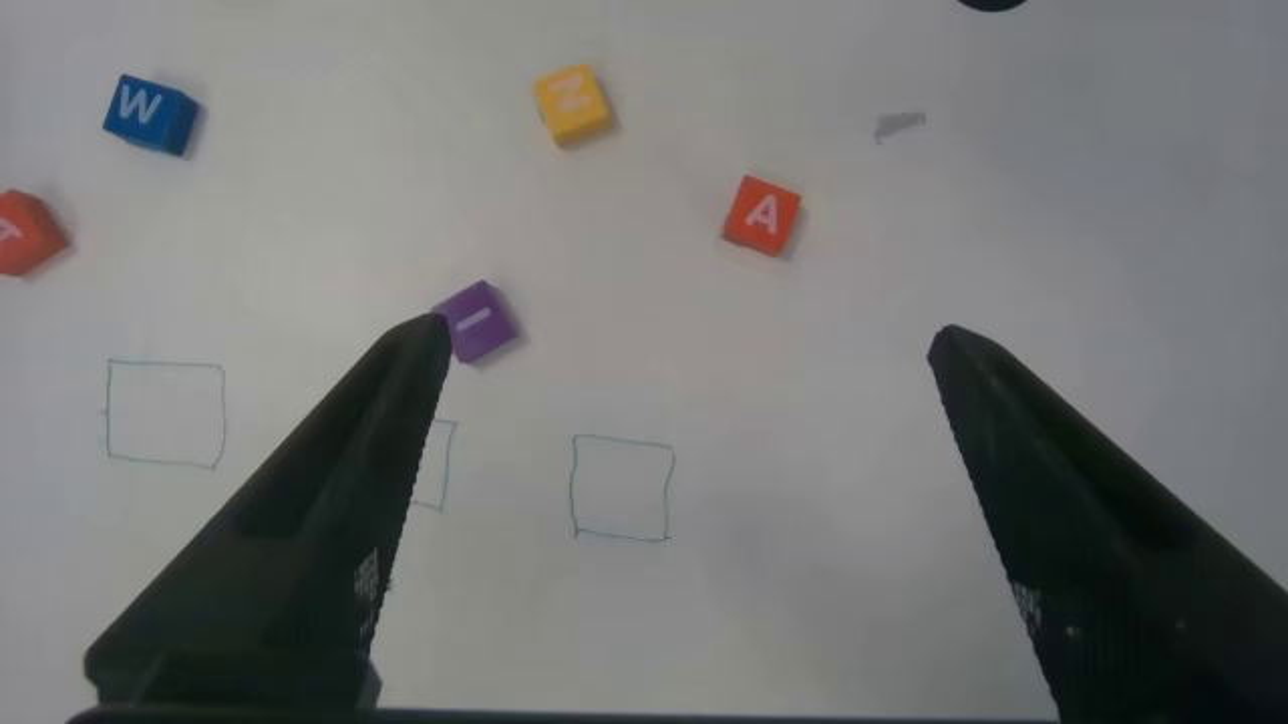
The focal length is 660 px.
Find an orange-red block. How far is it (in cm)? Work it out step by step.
Pixel: (33, 240)
Endpoints: (33, 198), (33, 268)
Size in pixels = 268 - 198 = 70 px
Actual size: about 3.4 cm
Depth = focal length * actual size / size in pixels = 660 * 3.4 / 70 = 32.1 cm
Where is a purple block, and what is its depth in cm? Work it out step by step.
Pixel: (479, 328)
Endpoints: (459, 294), (490, 350)
Size in pixels = sqrt((490 - 459)^2 + (350 - 294)^2) = 64 px
Actual size: about 3.1 cm
Depth = focal length * actual size / size in pixels = 660 * 3.1 / 64 = 32.0 cm
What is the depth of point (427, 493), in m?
0.322
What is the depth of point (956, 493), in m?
0.328
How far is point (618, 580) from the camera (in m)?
0.322
